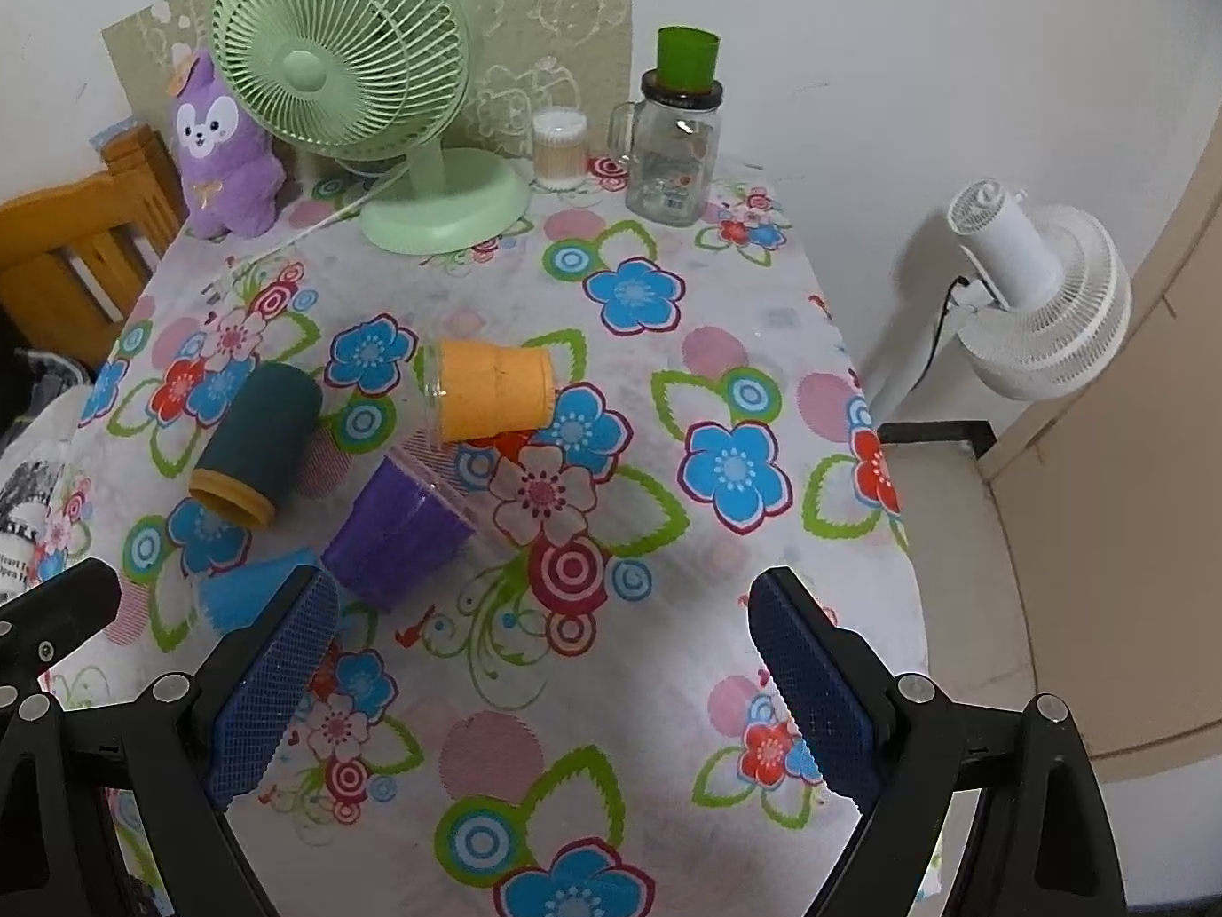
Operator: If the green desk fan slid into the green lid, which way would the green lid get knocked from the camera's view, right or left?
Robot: right
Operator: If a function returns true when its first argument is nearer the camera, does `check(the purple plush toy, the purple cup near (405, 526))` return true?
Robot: no
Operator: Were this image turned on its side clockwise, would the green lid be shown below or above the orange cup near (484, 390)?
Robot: below
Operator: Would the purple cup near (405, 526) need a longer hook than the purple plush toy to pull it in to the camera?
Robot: no
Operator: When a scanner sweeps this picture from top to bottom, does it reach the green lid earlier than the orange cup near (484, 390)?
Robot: yes
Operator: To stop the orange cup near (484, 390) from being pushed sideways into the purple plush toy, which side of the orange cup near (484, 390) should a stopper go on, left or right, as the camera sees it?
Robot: left
